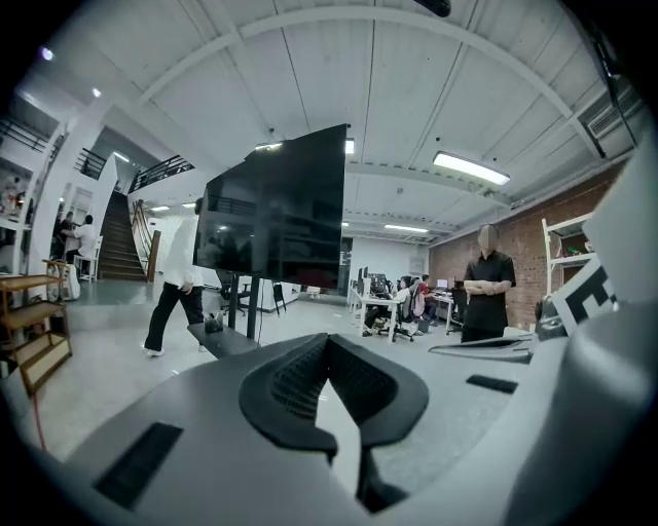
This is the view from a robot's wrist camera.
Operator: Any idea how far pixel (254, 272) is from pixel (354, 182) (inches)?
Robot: ~110.1 inches
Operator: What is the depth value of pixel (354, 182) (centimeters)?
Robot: ~282.8 centimeters
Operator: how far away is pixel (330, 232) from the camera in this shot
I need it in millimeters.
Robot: ~551 millimeters
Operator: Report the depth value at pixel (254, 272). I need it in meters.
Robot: ~0.713 meters
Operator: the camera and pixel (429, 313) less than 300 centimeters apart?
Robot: No
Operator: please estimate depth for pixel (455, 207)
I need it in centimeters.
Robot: ~291.7 centimeters
